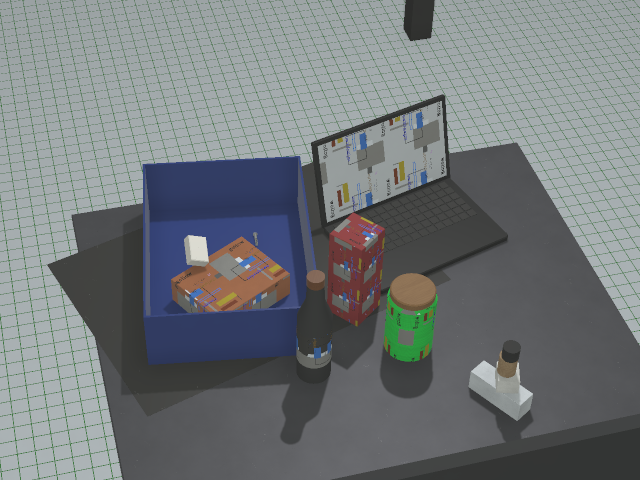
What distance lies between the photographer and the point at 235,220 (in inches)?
97.82

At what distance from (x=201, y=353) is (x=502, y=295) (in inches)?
22.41

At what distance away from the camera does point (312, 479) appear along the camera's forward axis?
6.719 feet

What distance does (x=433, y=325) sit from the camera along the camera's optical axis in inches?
86.58

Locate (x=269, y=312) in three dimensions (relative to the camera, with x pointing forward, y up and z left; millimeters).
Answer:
(2157, -123, 85)

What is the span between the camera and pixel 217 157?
12.838 ft

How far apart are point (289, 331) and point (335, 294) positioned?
129 millimetres

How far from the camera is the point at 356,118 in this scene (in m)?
4.067

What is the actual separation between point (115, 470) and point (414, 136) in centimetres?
116.2

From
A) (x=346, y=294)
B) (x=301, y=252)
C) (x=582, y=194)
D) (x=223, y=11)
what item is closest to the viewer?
(x=346, y=294)

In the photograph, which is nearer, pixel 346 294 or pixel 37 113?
pixel 346 294

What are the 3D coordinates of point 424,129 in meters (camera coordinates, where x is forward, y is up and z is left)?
(2.491, 0.216, -0.204)

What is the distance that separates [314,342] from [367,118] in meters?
2.033

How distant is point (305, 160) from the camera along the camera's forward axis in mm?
3911

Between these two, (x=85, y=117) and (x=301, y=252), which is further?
(x=85, y=117)

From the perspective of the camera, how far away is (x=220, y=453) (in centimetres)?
208.2

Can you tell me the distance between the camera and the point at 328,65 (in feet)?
14.018

